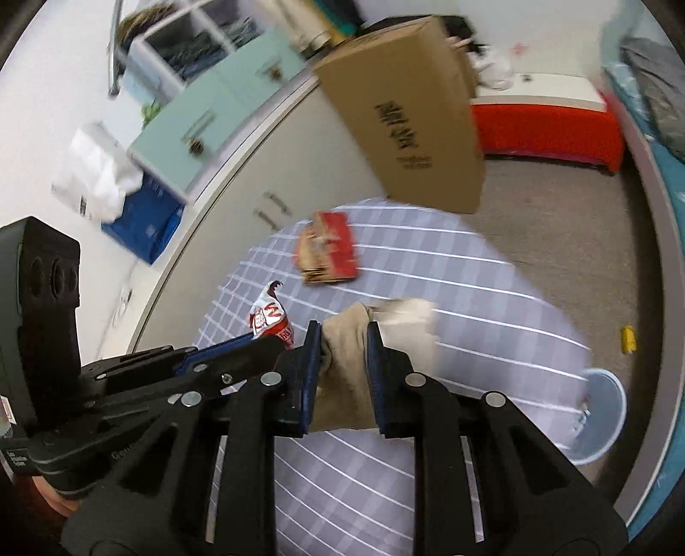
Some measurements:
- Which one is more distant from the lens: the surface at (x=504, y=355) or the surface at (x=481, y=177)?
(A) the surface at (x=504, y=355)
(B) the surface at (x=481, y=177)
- (B)
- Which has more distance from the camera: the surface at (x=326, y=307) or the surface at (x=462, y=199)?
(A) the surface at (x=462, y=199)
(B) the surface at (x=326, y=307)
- (A)
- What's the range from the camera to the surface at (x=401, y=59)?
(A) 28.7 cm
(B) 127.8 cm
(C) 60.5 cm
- (C)
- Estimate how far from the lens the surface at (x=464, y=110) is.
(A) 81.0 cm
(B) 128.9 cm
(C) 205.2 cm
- (A)
